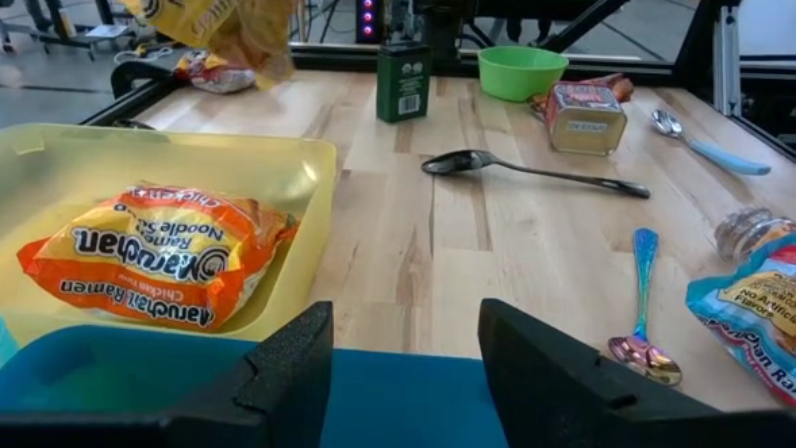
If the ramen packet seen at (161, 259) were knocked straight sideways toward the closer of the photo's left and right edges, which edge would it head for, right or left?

left

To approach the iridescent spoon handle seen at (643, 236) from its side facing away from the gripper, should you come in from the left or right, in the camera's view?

right

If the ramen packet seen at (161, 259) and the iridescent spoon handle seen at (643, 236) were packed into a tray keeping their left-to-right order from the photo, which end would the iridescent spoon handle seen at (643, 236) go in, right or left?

right

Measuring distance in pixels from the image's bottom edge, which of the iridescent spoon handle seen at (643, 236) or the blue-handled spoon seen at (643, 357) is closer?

the blue-handled spoon

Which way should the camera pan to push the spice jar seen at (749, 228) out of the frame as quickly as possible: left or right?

left

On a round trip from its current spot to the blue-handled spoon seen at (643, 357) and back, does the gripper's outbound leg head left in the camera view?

no

